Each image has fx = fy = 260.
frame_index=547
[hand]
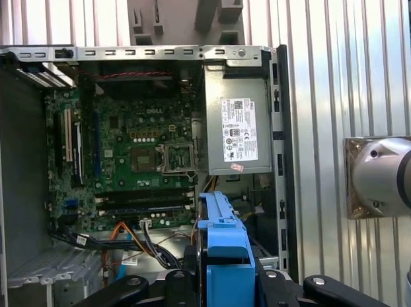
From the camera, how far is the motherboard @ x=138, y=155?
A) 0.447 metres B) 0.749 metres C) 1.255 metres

A

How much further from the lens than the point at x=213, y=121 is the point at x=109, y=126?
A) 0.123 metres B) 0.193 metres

A

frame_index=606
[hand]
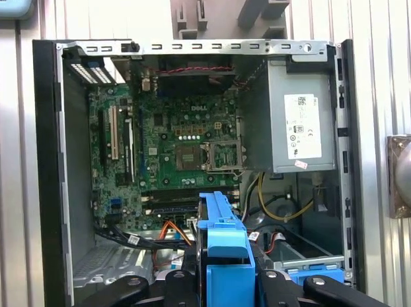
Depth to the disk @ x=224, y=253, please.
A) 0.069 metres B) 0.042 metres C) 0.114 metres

C

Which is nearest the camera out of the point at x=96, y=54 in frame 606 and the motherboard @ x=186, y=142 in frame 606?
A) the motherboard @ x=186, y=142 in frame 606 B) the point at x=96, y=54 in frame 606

B

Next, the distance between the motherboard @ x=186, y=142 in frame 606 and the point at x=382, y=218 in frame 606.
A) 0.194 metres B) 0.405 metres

B

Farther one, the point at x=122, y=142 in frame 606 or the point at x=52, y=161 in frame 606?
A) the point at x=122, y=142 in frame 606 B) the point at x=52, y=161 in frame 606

A

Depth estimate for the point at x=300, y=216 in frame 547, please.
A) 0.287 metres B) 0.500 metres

B

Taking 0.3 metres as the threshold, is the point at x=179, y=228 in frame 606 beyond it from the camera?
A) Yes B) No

A

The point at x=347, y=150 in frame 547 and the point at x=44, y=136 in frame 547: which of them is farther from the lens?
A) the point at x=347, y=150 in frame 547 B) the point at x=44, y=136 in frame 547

A

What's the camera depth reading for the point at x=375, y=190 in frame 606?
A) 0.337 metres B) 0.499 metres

B

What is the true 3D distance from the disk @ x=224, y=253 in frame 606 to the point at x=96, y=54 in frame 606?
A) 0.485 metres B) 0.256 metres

B

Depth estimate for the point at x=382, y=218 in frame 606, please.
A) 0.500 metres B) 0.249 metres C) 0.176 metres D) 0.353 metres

A

